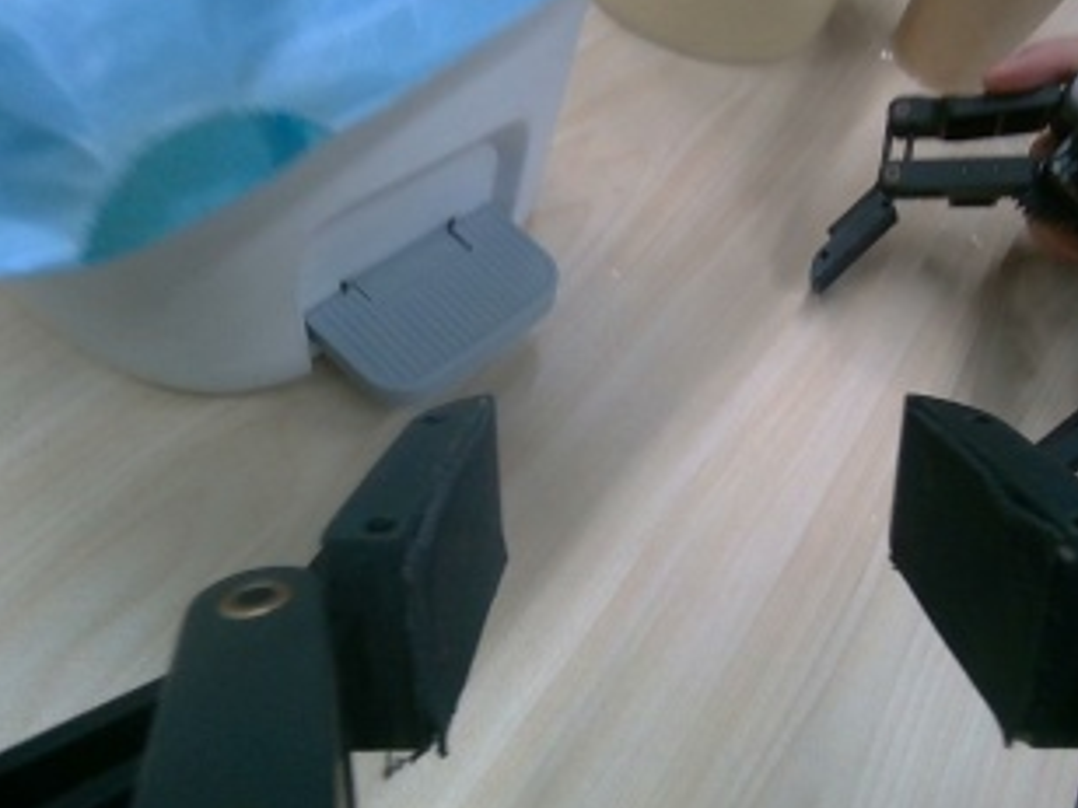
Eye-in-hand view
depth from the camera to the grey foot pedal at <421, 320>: 8.3 inches
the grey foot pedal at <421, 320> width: 1.6 inches
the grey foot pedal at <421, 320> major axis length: 2.6 inches
